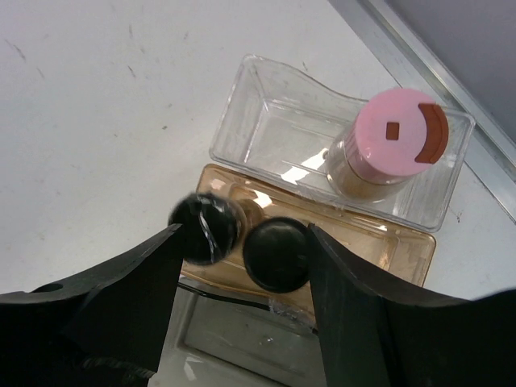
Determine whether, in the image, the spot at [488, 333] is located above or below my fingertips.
below
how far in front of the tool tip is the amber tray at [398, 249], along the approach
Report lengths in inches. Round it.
~2 inches
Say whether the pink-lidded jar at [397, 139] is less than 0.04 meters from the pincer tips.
nope
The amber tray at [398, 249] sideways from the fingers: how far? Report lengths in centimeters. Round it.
right 12 centimeters
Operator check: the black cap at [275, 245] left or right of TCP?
right
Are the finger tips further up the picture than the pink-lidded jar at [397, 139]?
nope
